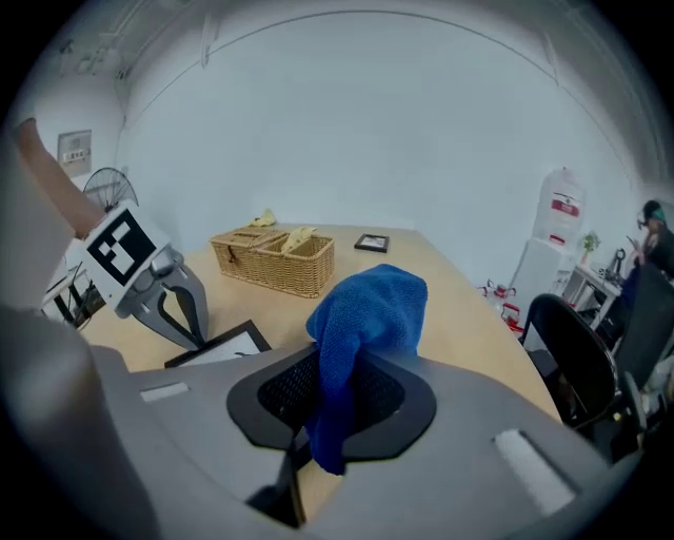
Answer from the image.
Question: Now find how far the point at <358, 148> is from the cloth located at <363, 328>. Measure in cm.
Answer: 89.2

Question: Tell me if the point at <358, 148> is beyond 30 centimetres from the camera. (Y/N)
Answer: Y.

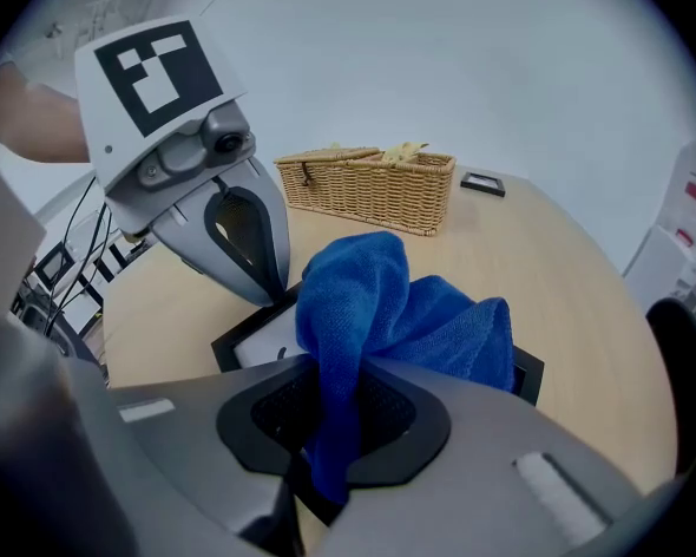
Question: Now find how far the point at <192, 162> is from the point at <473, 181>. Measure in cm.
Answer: 56.5

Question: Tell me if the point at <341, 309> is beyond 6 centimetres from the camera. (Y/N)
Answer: Y.

